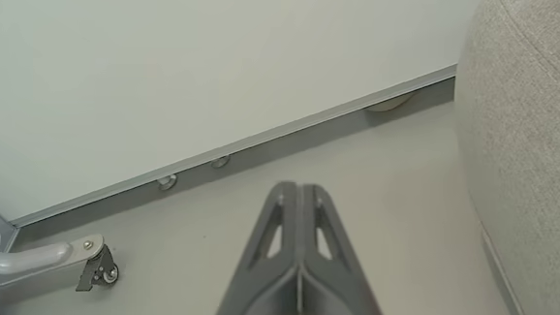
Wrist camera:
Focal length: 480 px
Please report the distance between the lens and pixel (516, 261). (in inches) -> 12.9 in.
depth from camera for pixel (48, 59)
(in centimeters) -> 66.3 cm.
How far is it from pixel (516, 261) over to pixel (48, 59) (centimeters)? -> 62.9 cm.
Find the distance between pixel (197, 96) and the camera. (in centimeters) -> 71.4 cm.
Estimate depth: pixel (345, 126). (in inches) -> 32.2 in.
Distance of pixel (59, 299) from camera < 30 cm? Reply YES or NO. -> NO.
